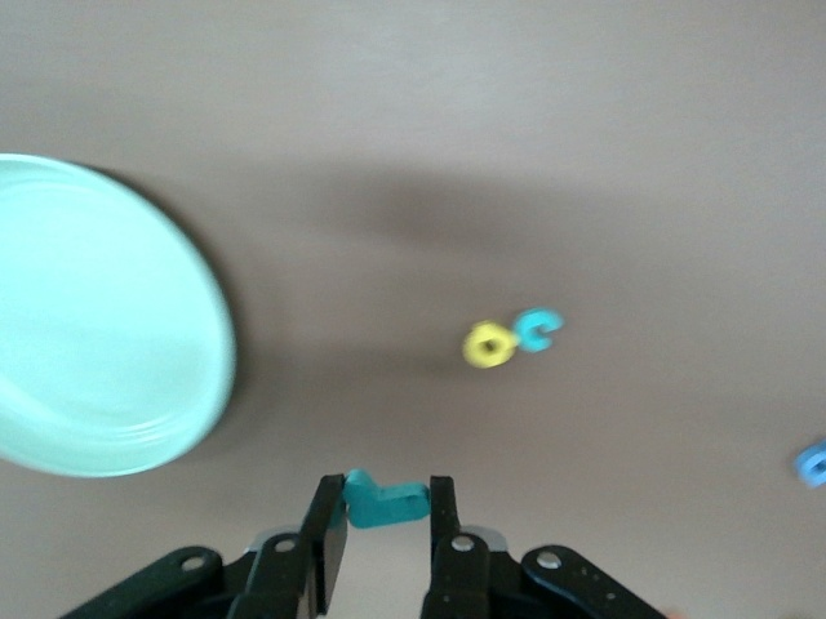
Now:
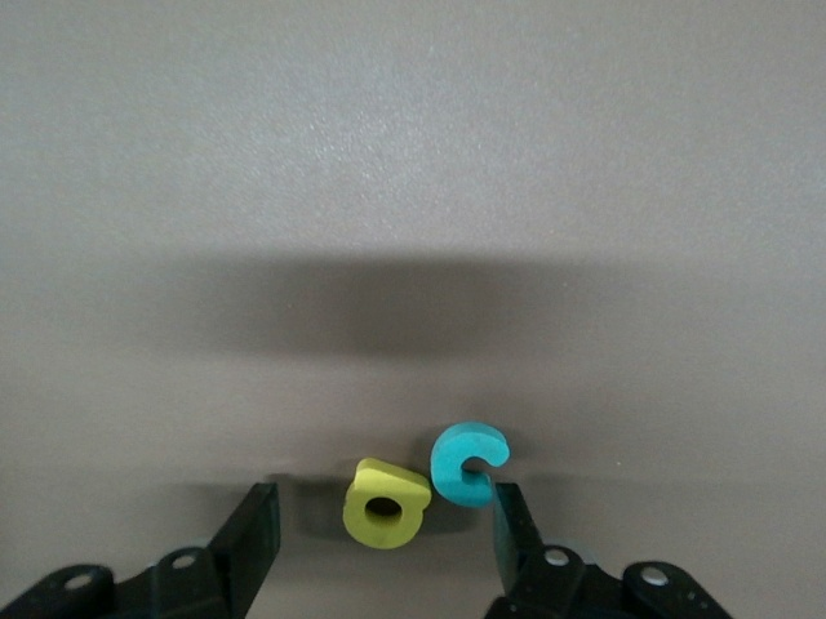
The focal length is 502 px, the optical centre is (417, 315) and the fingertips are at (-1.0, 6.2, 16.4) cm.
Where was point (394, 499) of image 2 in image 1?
[495, 341]
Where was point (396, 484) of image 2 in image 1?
[498, 333]
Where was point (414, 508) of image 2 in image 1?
[508, 346]
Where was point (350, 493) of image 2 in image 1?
[467, 338]
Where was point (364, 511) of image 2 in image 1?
[476, 348]
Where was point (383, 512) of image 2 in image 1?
[488, 348]
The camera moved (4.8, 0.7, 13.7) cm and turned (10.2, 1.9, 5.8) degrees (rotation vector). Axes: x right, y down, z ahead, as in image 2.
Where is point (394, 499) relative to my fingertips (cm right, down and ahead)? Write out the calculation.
Same point in image 1: (495, 341)
Lens distortion: small
Corrected for the turn = (495, 341) rotated by (-10.2, -1.9, -5.8) degrees = (487, 424)
Disparity in x = 487 − 394 = 93 px
Pixels from centre = 487 − 417 = 70 px
Depth = (focal length × move right − pixels from centre × move ahead) / disparity = (502 × 4.8 − 70 × 13.7) / 93 = (2409.6 − 959) / 93 = 1450.6 / 93 = 15.6 cm
Right of the camera = (x − centre x) × depth / focal length = (394 − 417) × 15.6 / 502 = -0.7 cm
Down from the camera = (y − centre y) × depth / focal length = (499 − 315) × 15.6 / 502 = 5.7 cm
Offset = (right, down, depth) − fingertips = (-0.7, 5.7, 15.6) − (-1.0, 6.2, 16.4) = (0.3, -0.5, -0.8) cm
Would the fingertips close on that exact spot? yes
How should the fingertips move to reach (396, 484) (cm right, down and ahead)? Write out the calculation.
Same point in image 1: (498, 333)
Lens distortion: small
Corrected for the turn = (498, 333) rotated by (-10.2, -1.9, -5.8) degrees = (489, 416)
Disparity in x = 489 − 396 = 93 px
Pixels from centre = 489 − 417 = 72 px
Depth = (focal length × move right − pixels from centre × move ahead) / disparity = (502 × 4.8 − 72 × 13.7) / 93 = (2409.6 − 986.4) / 93 = 1423.2 / 93 = 15.3 cm
Right of the camera = (x − centre x) × depth / focal length = (396 − 417) × 15.3 / 502 = -0.6 cm
Down from the camera = (y − centre y) × depth / focal length = (484 − 315) × 15.3 / 502 = 5.2 cm
Offset = (right, down, depth) − fingertips = (-0.6, 5.2, 15.3) − (-1.0, 6.2, 16.4) = (0.4, -1.0, -1.1) cm
Would the fingertips close on that exact spot? maybe
